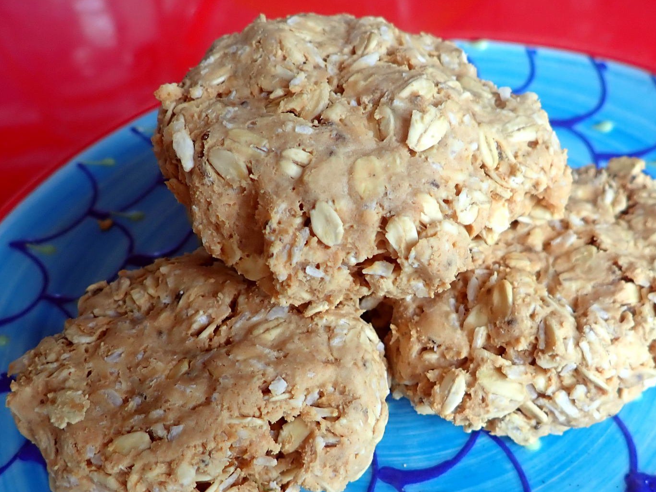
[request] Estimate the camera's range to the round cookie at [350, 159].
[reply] Maybe 0.183 metres.
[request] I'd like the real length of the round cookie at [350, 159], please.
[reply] I'd guess 0.072 metres.
